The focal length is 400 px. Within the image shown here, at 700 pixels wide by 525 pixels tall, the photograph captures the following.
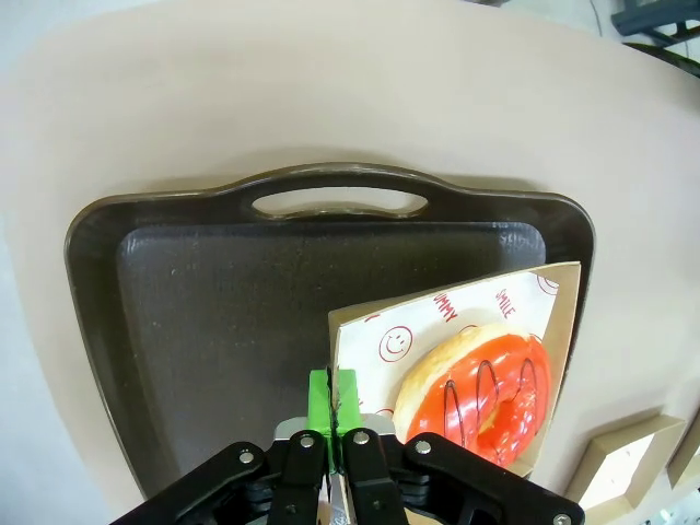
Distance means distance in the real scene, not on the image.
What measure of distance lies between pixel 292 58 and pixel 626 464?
0.490m

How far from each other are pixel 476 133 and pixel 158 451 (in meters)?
0.291

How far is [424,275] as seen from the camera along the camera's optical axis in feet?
0.725

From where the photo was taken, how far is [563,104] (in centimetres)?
20.0

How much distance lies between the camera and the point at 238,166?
19.3 cm

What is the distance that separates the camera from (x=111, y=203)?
16.5 cm

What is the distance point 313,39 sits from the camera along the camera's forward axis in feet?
0.583

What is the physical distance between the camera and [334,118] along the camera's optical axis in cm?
19.2

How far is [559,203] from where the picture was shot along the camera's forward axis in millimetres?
191

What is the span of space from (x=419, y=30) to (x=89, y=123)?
0.184 metres

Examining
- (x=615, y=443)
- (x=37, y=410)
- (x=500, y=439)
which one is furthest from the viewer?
(x=615, y=443)

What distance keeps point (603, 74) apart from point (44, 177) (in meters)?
0.349

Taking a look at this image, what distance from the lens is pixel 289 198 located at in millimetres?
197

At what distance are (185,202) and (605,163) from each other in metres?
0.253

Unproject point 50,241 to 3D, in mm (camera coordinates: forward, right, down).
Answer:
(191, -173, -17)

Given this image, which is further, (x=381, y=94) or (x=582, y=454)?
(x=582, y=454)

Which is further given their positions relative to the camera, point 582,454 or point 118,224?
point 582,454

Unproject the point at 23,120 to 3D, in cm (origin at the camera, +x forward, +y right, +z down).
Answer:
(16.6, -18.6, -8.8)

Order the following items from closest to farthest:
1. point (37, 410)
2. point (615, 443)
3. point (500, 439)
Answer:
point (500, 439)
point (37, 410)
point (615, 443)

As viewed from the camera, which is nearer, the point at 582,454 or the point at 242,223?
the point at 242,223

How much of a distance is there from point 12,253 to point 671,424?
1.906ft

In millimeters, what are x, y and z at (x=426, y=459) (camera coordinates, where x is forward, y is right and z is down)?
(89, 21, 47)

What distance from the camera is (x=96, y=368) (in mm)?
188
